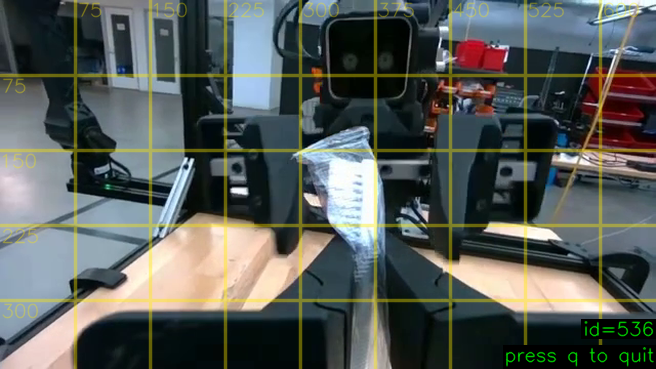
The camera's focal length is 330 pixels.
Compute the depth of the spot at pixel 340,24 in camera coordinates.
0.5 feet
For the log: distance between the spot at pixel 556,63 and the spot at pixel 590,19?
2.4 feet
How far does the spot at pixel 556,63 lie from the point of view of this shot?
13.1 feet
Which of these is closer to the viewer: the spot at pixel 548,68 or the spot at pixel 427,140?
the spot at pixel 427,140
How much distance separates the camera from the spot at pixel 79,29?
15.1 feet
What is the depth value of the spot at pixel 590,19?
13.2 feet
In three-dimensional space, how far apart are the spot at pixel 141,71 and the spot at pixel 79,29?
3.1 feet
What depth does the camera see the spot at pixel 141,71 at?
15.9 feet
